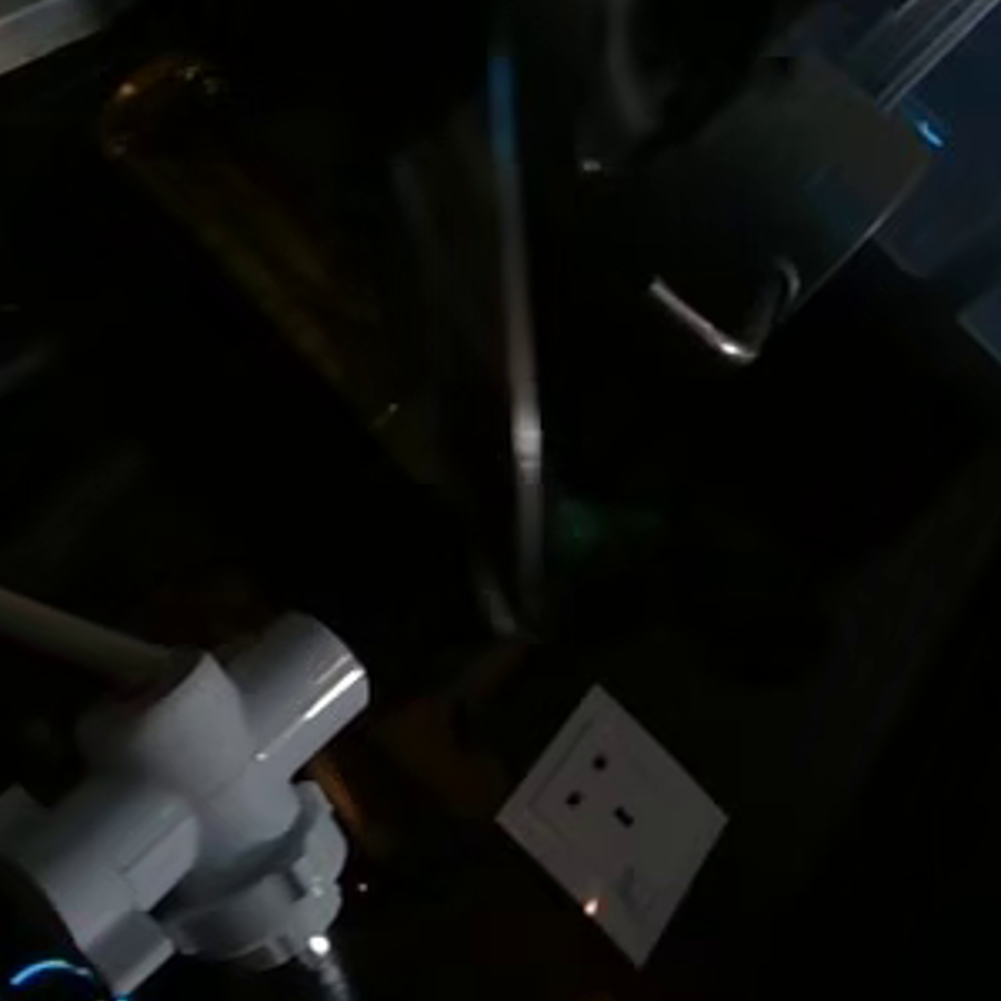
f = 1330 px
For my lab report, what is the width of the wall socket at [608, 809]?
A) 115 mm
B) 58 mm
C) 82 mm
C
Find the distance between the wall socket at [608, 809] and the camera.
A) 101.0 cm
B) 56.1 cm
B
